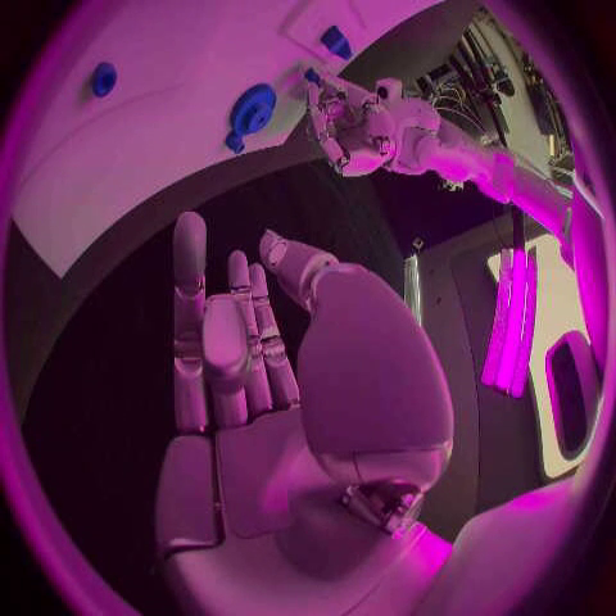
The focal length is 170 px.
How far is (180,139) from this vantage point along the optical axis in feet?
0.365

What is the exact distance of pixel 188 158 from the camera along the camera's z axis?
0.141 meters

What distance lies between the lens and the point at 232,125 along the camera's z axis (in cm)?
14.6

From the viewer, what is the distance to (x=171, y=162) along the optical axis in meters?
0.124

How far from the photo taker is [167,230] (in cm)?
21.3

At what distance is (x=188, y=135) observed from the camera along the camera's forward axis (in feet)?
0.378

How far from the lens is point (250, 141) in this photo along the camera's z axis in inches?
8.37

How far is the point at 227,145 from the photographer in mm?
173
